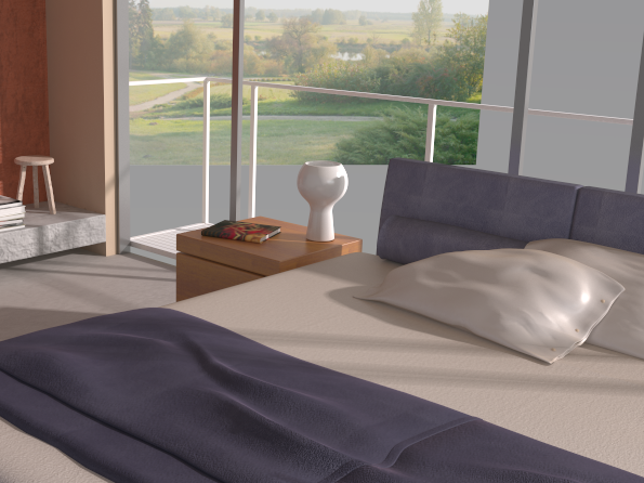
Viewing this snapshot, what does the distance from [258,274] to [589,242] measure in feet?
4.34

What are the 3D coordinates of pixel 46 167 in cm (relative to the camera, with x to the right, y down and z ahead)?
(-170, -46, 580)

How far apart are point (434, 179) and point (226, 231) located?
3.14 feet

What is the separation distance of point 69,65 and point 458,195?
10.0 ft

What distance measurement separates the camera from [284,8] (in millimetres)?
22484

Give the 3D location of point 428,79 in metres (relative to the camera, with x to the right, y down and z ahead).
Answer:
(2.56, -3.93, 23.60)

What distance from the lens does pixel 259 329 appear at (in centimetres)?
309

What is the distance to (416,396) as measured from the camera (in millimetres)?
2607

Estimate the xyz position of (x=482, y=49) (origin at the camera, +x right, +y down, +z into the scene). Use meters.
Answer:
(3.86, -4.66, 23.68)

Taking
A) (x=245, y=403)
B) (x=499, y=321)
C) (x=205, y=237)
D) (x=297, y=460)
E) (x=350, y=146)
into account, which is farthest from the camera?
(x=350, y=146)

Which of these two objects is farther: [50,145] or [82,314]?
[50,145]

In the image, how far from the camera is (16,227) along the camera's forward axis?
5.47 meters

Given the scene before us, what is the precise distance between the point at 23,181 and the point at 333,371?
3654mm

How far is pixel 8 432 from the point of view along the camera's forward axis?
7.48 feet

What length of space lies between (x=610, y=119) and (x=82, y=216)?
122 inches

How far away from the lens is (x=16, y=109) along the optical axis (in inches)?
234

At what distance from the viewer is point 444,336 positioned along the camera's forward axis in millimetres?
3111

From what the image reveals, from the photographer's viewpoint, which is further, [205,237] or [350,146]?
[350,146]

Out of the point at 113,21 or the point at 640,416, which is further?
the point at 113,21

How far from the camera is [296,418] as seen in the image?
7.76 ft

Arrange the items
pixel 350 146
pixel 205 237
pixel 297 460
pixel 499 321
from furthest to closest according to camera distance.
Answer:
pixel 350 146, pixel 205 237, pixel 499 321, pixel 297 460

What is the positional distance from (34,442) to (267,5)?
69.0 feet

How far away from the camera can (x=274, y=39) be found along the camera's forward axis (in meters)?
22.6
